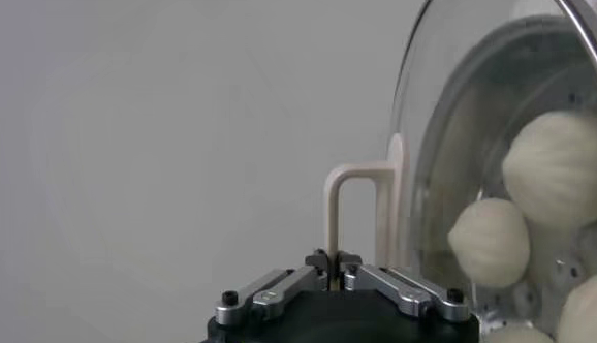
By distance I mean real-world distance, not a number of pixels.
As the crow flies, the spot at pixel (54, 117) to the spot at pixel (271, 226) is 14.1 in.
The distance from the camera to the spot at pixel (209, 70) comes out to 19.6 in.
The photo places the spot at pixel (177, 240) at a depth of 20.8 in.
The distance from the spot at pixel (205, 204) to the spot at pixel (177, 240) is 2.9 in.
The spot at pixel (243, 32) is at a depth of 19.2 in.
